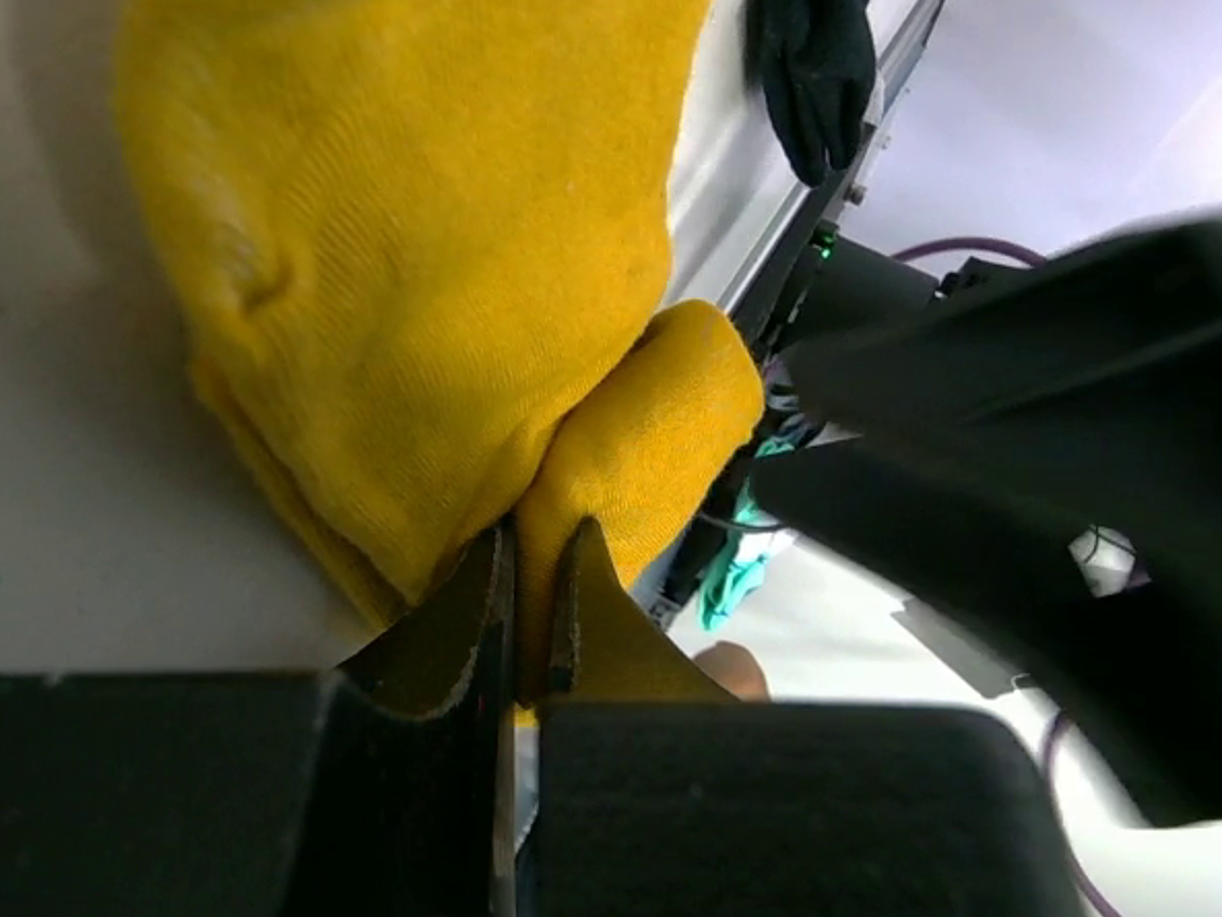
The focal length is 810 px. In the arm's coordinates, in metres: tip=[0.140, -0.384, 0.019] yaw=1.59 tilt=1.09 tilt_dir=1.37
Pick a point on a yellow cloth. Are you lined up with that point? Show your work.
Yellow cloth: pixel (399, 139)
Where the gripper would land if it went straight down: (513, 512)
Gap right in the picture ≈ -0.003 m
Gap up in the picture ≈ 0.089 m
Picture right, in the arm's axes = (cos(yaw), sin(yaw)) = (cos(1.59), sin(1.59)) = (-0.019, 1.000)
Picture up, in the arm's axes = (-sin(yaw), cos(yaw)) = (-1.000, -0.019)
Move = gap right × picture right + gap up × picture up = -0.003 × (-0.019, 1.000) + 0.089 × (-1.000, -0.019) = (-0.089, -0.005) m
Target = tip + move = (0.140, -0.384) + (-0.089, -0.005) = (0.051, -0.389) m
Distance to move = √((-0.089)² + (-0.005)²) = 0.089 m
Lined up (within 0.02 m)? 0.089 ≥ 0.02, so no
